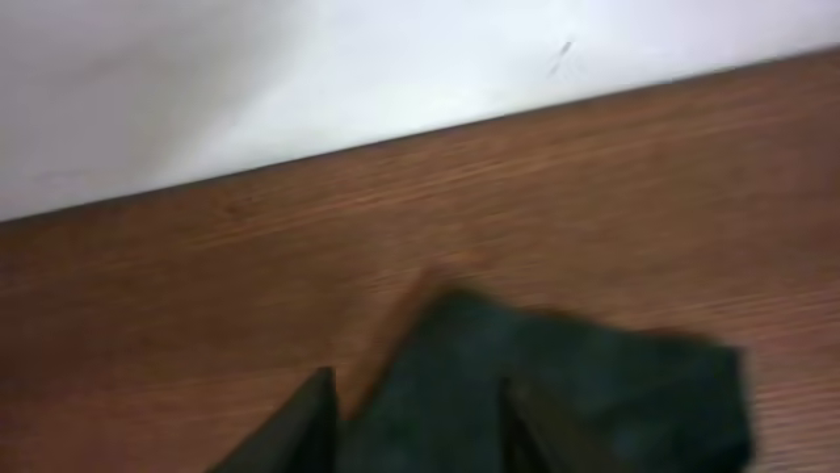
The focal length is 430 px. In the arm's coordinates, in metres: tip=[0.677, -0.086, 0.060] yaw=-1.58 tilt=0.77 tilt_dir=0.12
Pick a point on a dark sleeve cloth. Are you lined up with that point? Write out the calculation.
Dark sleeve cloth: pixel (578, 382)
Spot straight below the gripper: (437, 382)
Gap right in the image ≈ 0.048 m
Gap up in the image ≈ 0.000 m
Image right, in the arm's axes = (cos(yaw), sin(yaw)) = (cos(-1.58), sin(-1.58)) = (-0.009, -1.000)
Image up, in the arm's axes = (-sin(yaw), cos(yaw)) = (1.000, -0.009)
Move = gap right · image right + gap up · image up = 0.048 · (-0.009, -1.000) + 0.000 · (1.000, -0.009) = (0.000, -0.048) m
New position = tip + move = (0.677, -0.086) + (0.000, -0.048) = (0.677, -0.134) m
Distance to move = √(0.000² + (-0.048)²) = 0.048 m
Lined up (within 0.02 m)? 0.048 ≥ 0.02, so no
